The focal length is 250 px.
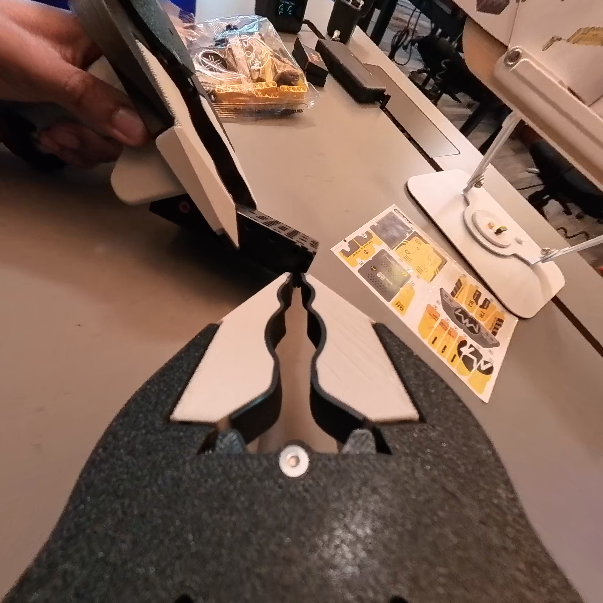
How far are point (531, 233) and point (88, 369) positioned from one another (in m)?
0.558

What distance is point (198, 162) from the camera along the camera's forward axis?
132 mm

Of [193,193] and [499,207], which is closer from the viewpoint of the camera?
[193,193]

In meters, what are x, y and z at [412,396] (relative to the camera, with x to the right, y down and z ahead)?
(0.031, 0.026, 0.070)

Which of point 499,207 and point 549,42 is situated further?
point 499,207

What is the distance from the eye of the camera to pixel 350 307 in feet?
0.348

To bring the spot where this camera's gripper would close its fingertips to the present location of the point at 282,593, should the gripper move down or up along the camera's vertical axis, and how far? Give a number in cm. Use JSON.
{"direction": "down", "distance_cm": 5.7}

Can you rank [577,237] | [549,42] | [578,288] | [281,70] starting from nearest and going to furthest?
[549,42]
[281,70]
[578,288]
[577,237]

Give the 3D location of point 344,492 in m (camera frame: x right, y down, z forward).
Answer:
(0.008, 0.036, 0.048)

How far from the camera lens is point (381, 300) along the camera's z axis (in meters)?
0.234

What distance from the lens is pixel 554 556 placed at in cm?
17.7

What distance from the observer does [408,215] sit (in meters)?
0.310

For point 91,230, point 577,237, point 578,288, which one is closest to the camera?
point 91,230

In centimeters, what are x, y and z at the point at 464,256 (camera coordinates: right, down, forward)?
(19.8, -5.5, 30.9)

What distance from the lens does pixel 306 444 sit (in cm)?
15.8

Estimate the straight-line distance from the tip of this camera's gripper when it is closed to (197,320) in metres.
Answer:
0.079

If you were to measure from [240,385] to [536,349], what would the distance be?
0.338 metres

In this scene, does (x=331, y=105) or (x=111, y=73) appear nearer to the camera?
(x=111, y=73)

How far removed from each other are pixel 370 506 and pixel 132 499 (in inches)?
1.74

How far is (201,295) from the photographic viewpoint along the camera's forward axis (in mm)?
181

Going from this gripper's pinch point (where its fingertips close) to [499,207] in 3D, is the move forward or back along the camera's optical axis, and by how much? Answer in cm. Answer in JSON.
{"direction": "forward", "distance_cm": 23.6}

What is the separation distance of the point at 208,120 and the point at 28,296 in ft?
0.518

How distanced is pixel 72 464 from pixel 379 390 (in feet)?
0.501

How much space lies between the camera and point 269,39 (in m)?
0.292

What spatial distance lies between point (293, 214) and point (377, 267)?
9.8 centimetres

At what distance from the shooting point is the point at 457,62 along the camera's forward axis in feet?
4.364

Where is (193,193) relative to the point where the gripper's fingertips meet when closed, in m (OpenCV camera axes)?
(-0.058, -0.044, -0.017)
